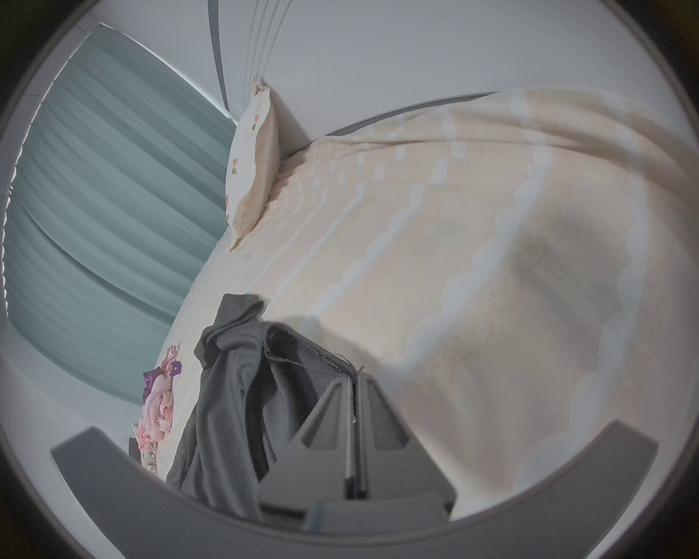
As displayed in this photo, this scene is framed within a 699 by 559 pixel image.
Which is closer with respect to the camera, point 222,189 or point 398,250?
point 398,250

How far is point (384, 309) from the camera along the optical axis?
11.5 centimetres

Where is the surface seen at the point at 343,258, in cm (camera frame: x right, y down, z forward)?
(-0.5, -1.9, 16.6)

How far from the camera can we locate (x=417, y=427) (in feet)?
0.232

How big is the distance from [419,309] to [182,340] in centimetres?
75.0

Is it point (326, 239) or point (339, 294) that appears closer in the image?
point (339, 294)

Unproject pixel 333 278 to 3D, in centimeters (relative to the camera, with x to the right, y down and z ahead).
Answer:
(-1.3, -0.1, 16.0)

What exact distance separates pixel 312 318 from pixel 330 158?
0.315 metres

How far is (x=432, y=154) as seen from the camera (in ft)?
0.516

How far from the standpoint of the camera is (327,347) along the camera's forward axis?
126 mm

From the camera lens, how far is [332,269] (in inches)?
6.56

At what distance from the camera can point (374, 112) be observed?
0.742ft

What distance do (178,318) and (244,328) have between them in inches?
41.50

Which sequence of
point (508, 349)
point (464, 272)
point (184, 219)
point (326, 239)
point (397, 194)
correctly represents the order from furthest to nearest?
point (184, 219), point (326, 239), point (397, 194), point (464, 272), point (508, 349)

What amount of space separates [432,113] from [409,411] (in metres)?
0.266

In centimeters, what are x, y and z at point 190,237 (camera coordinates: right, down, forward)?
(-117.0, -31.4, 112.7)

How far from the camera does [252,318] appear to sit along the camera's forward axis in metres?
0.189

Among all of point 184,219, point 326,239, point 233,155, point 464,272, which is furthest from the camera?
point 184,219

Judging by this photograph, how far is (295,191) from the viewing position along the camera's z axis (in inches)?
14.32

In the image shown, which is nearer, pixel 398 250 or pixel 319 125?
pixel 398 250

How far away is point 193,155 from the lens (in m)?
0.902

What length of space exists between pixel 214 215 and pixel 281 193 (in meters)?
1.131

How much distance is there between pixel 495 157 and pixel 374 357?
175mm
